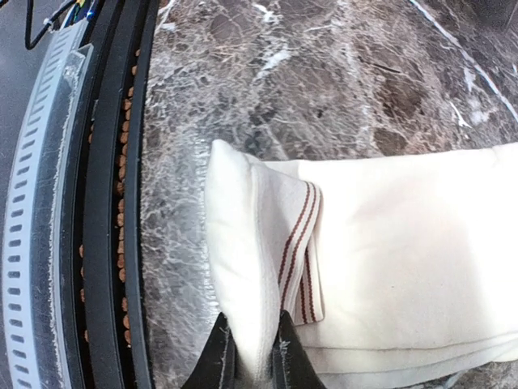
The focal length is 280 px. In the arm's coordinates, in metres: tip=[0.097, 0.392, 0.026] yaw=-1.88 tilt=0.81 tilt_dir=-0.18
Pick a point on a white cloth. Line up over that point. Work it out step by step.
White cloth: pixel (414, 249)
Spot straight below the gripper: (257, 329)
Gap right in the picture ≈ 0.069 m
Gap up in the picture ≈ 0.029 m
Picture right, in the arm's axes = (cos(yaw), sin(yaw)) = (cos(-1.88), sin(-1.88)) = (-0.304, -0.953)
Picture up, in the arm's axes = (-sin(yaw), cos(yaw)) = (0.953, -0.304)
Move = gap right · picture right + gap up · picture up = 0.069 · (-0.304, -0.953) + 0.029 · (0.953, -0.304) = (0.007, -0.075) m
Target = tip + move = (0.097, 0.392) + (0.007, -0.075) = (0.104, 0.317) m
Length of the move = √(0.007² + (-0.075)²) = 0.075 m
Lined up before moving (within 0.02 m)? 0.075 ≥ 0.02, so no
